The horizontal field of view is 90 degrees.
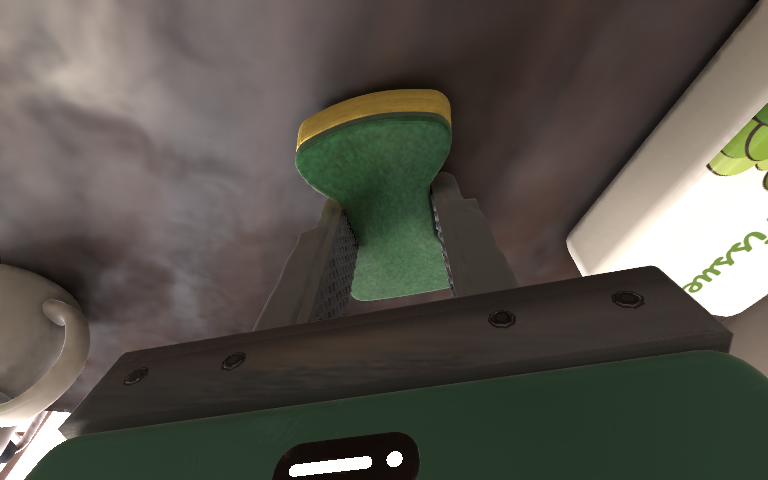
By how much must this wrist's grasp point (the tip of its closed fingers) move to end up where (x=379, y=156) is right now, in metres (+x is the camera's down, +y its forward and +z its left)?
(-0.016, -0.037, 0.006)

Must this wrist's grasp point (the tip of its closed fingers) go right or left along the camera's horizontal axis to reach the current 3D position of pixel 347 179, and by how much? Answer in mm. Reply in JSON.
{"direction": "left", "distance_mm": 19}

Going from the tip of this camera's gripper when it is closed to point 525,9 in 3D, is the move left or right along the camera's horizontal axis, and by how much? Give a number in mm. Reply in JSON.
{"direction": "right", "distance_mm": 50}

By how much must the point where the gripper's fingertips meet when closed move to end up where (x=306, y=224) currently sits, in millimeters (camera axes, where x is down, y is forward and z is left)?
(7, 35, 48)

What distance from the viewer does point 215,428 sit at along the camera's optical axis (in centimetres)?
5.9

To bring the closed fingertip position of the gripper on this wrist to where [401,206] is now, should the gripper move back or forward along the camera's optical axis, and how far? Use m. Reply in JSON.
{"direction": "back", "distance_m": 0.021}

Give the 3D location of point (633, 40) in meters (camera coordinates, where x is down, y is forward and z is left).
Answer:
(-0.082, 0.159, -0.102)

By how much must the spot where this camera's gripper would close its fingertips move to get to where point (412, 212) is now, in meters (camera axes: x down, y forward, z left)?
(0.004, -0.021, -0.008)

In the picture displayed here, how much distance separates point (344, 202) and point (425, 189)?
33 millimetres

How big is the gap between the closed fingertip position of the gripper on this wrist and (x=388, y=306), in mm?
108

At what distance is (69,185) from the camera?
19.8cm

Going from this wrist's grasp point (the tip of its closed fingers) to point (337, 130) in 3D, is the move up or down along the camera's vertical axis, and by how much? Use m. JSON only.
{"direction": "up", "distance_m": 0.024}

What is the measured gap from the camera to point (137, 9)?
146 mm

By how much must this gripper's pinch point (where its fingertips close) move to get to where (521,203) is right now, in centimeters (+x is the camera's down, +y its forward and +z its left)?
(-0.4, 2.9, -7.2)

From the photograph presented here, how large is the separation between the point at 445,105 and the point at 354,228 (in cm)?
6.3

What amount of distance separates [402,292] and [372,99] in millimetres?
98

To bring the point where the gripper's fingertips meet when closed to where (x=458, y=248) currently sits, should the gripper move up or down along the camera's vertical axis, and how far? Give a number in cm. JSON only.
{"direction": "down", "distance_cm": 1.8}

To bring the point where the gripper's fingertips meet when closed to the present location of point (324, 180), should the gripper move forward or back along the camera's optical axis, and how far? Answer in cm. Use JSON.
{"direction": "back", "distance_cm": 3.3}

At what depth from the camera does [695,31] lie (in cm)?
15.7

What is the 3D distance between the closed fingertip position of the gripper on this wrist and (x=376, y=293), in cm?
4.7
